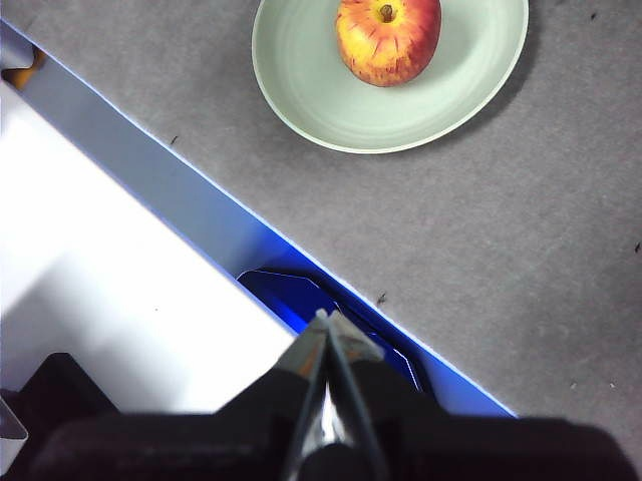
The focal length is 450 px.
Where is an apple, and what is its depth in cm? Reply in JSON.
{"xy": [386, 37], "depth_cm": 28.5}
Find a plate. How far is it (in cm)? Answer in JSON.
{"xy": [339, 112], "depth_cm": 34.8}
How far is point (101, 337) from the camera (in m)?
0.360
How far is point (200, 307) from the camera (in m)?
0.345
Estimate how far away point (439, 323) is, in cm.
30.3
